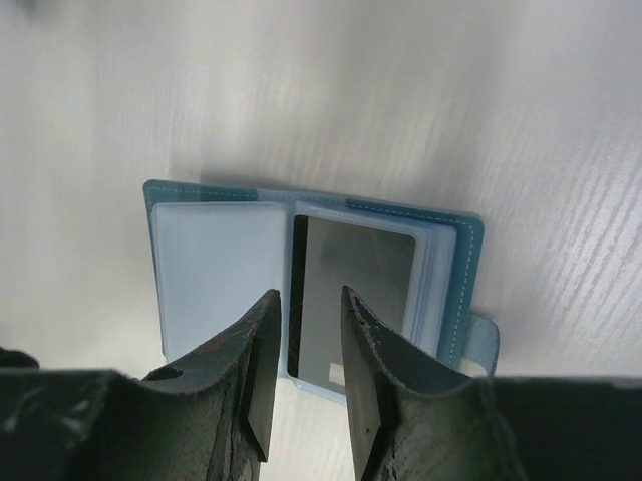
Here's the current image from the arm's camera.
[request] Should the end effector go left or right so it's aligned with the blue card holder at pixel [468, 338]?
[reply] Right, that's it.
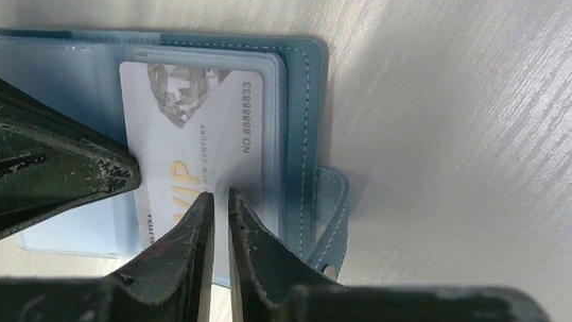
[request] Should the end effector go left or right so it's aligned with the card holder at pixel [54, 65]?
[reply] Left, that's it.
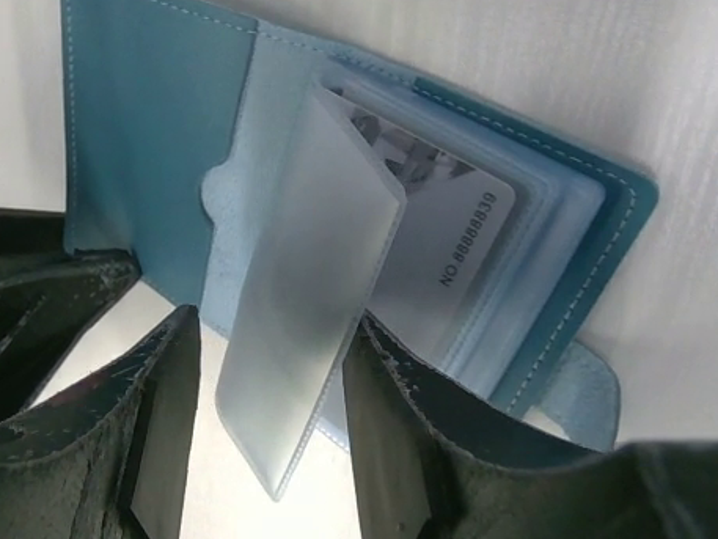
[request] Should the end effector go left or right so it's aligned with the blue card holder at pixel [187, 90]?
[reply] Left, that's it.
